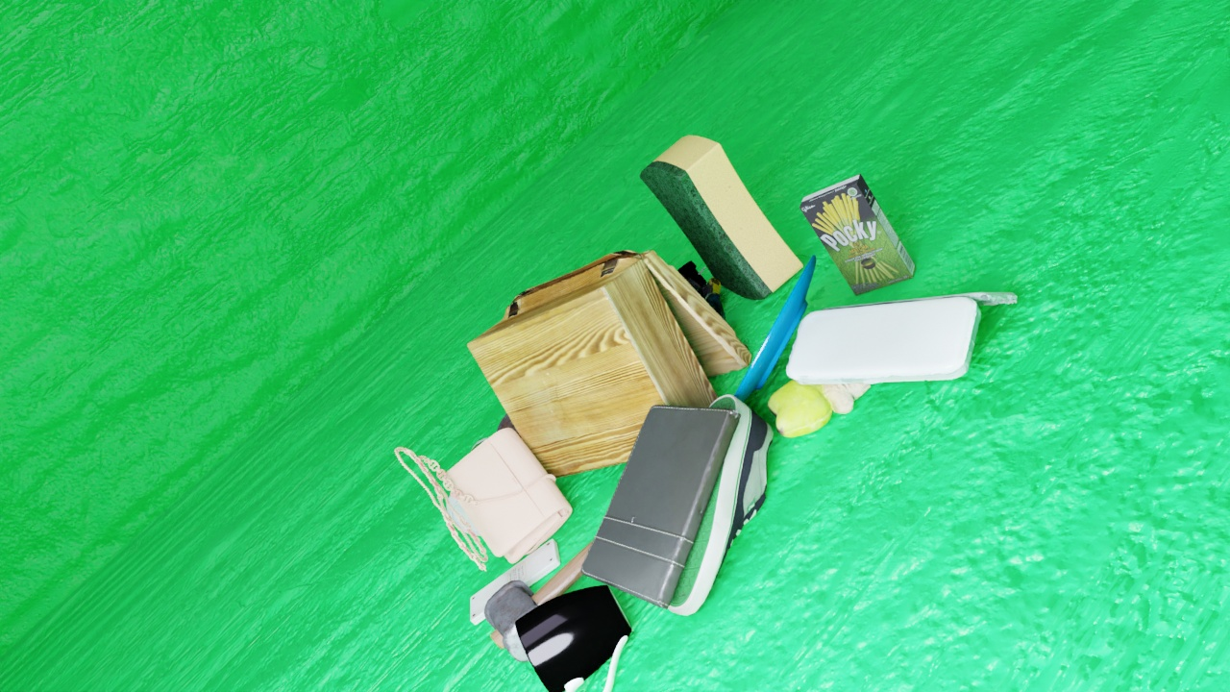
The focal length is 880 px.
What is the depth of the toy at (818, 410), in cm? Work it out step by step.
Edges: (770, 395), (863, 394)
Real size ≈ 10.3 cm
Size in the image = √((863 - 770)² + (395 - 394)²) = 93 px
Distance from the camera = focal length · real size / size in the image = 880 · 10.3 / 93 = 97.5 cm
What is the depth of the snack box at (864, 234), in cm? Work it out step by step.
Edges: (828, 187), (887, 285)
Real size ≈ 14.4 cm
Size in the image = √((887 - 828)² + (285 - 187)²) = 114 px
Distance from the camera = focal length · real size / size in the image = 880 · 14.4 / 114 = 111.2 cm
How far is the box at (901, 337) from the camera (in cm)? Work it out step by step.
Edges: (798, 326), (1014, 303)
Real size ≈ 23.5 cm
Size in the image = √((1014 - 798)² + (326 - 303)²) = 217 px
Distance from the camera = focal length · real size / size in the image = 880 · 23.5 / 217 = 95.3 cm
